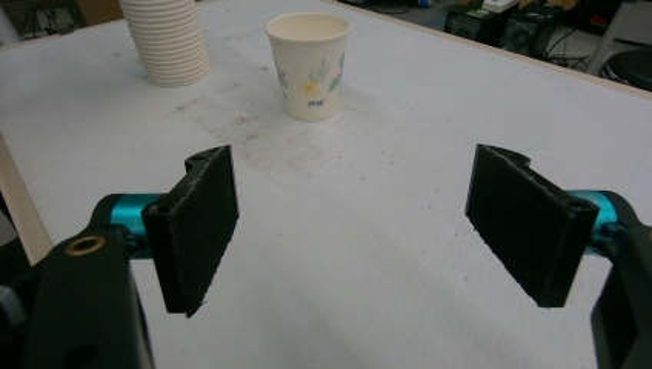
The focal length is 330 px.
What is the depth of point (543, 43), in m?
1.567
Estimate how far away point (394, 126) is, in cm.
31.2
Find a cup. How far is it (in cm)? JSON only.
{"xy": [320, 42], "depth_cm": 26.3}
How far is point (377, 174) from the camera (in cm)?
26.5
